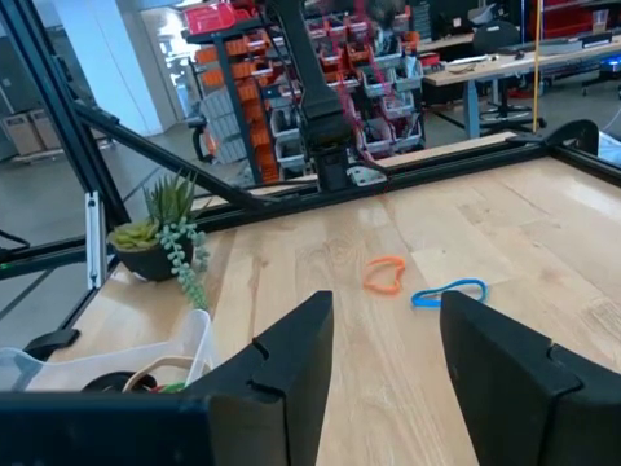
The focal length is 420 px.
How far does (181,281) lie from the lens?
520 millimetres

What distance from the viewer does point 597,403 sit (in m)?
0.049

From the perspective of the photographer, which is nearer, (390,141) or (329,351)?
(329,351)

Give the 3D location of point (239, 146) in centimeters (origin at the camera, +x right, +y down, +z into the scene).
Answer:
(-41.9, -51.9, 257.5)

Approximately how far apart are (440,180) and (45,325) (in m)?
2.230

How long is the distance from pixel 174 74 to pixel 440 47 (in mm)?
3182

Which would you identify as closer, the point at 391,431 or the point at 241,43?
the point at 391,431

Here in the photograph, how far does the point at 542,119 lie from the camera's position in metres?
3.206

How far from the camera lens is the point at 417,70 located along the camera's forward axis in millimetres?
2024

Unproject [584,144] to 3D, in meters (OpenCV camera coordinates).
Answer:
(0.454, -0.147, 0.656)

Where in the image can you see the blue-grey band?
(426, 300)

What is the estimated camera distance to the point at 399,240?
52.5 centimetres

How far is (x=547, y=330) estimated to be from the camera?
32.9 centimetres

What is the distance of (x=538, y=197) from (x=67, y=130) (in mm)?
655

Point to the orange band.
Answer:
(383,273)

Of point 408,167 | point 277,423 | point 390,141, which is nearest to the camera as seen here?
point 277,423

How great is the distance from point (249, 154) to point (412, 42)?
1.100 m

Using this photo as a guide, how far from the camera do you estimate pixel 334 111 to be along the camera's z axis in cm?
62.1

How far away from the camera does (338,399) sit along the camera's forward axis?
321mm
